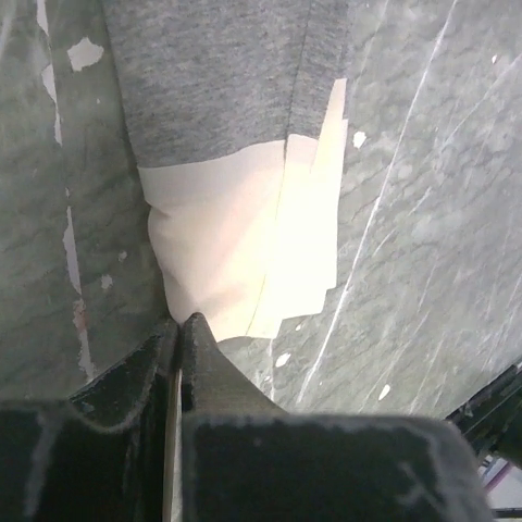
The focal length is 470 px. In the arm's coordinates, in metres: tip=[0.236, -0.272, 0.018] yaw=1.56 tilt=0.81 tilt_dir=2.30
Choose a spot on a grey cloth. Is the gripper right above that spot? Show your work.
Grey cloth: pixel (228, 64)
Where the gripper would land: (171, 310)
Error right in the image: about 0.013 m
Error up in the image: about 0.074 m
Image right, in the arm's axes = (cos(yaw), sin(yaw)) = (cos(1.56), sin(1.56)) = (0.011, 1.000)
Image up, in the arm's axes = (-sin(yaw), cos(yaw)) = (-1.000, 0.011)
Move = error right * image right + error up * image up = 0.013 * (0.011, 1.000) + 0.074 * (-1.000, 0.011) = (-0.074, 0.014) m
Goal = tip + move = (0.236, -0.272) + (-0.074, 0.014) = (0.162, -0.258) m
Length of the move = sqrt((-0.074)^2 + 0.014^2) = 0.075 m
Lined up (within 0.02 m)? 0.075 >= 0.02, so no
